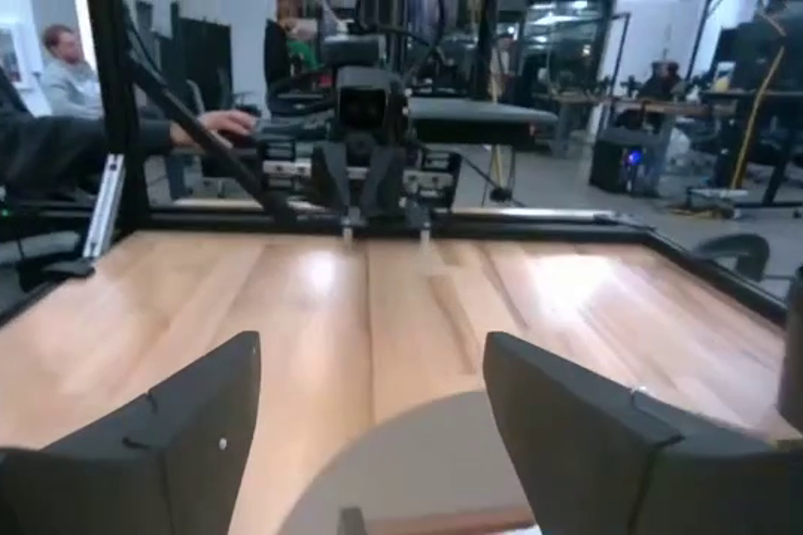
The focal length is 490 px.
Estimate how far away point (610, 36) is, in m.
4.42
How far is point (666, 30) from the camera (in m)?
4.28
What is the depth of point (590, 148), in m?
4.74
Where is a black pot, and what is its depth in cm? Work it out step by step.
Location: (794, 398)
Edge pixels: (795, 273), (795, 428)
Apparent size = 428 - 273 = 155 px
True size ~ 10.5 cm
Depth = focal length * true size / apparent size = 490 * 10.5 / 155 = 33.2 cm
